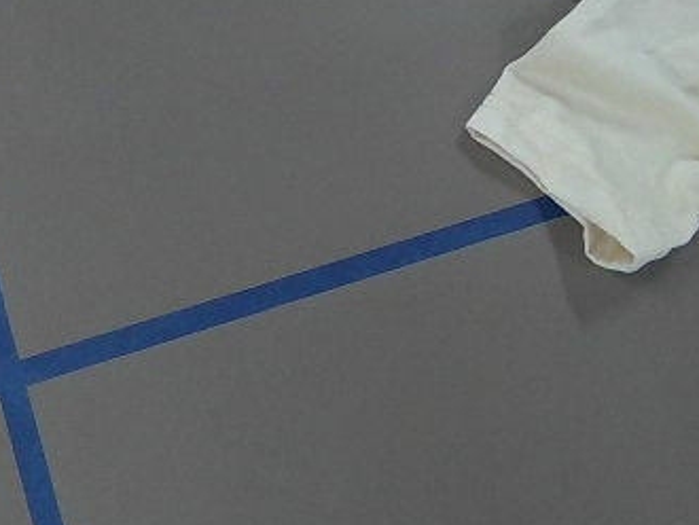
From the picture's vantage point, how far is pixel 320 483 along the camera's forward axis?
1.228 ft

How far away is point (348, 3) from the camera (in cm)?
39.3

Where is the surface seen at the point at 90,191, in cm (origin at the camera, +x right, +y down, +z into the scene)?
(-9.8, -2.7, 37.5)

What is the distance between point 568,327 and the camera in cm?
39.0

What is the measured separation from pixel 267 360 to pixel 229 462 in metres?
0.039

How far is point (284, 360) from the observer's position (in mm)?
377

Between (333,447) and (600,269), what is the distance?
0.126 meters

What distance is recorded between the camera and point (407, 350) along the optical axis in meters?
0.382

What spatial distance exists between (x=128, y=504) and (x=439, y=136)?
182 millimetres

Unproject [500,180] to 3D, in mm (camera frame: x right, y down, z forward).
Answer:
(61, -33, 393)

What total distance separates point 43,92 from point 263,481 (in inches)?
6.67

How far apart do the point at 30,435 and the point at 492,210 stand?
193 mm

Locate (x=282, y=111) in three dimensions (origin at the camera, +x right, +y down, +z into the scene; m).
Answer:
(-0.026, -0.060, 0.386)

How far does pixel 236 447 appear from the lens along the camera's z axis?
1.221 ft

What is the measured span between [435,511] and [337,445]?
4.4 cm

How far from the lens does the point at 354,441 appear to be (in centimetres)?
37.7

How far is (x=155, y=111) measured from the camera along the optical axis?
38.0cm

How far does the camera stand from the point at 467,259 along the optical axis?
388 mm
